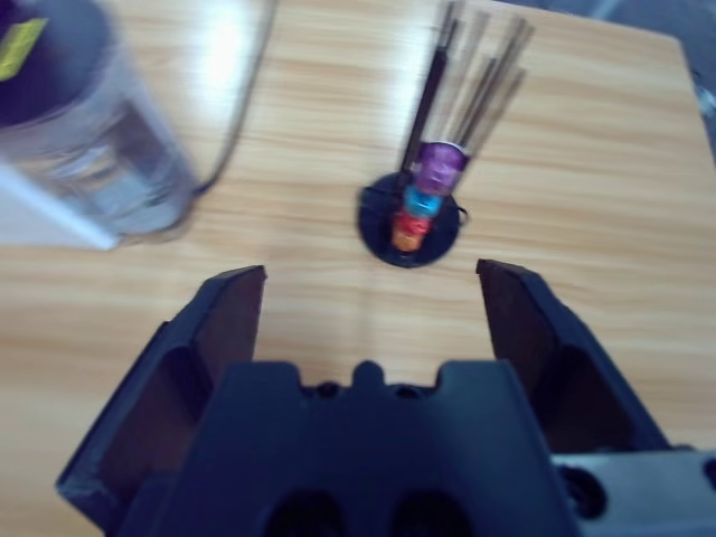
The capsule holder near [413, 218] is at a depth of 10.6 inches.
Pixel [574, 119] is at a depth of 16.2 inches.
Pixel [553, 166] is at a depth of 15.3 inches.
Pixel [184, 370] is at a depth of 3.0 inches.
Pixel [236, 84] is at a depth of 15.2 inches.
